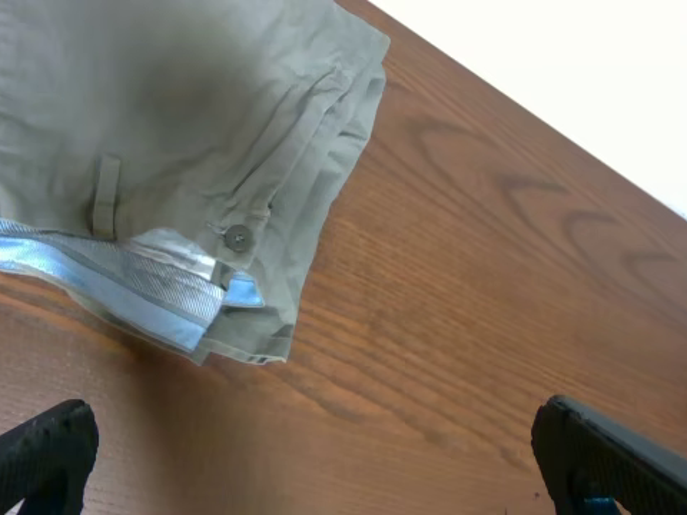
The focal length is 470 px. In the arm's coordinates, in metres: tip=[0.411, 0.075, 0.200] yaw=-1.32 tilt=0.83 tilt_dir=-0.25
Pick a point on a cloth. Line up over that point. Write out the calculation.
Cloth: pixel (110, 143)
Spot straight below the gripper: (152, 390)
Gap right in the picture ≈ -0.040 m
Gap up in the picture ≈ 0.136 m
Picture right, in the arm's axes = (cos(yaw), sin(yaw)) = (cos(-1.32), sin(-1.32)) = (0.248, -0.969)
Picture up, in the arm's axes = (-sin(yaw), cos(yaw)) = (0.969, 0.248)
Move = gap right × picture right + gap up × picture up = -0.040 × (0.248, -0.969) + 0.136 × (0.969, 0.248) = (0.122, 0.072) m
New position = tip + move = (0.411, 0.075) + (0.122, 0.072) = (0.533, 0.147) m
Distance to move = √(0.122² + 0.072²) = 0.142 m
Lined up to begin with (within 0.02 m)? 0.142 ≥ 0.02, so no
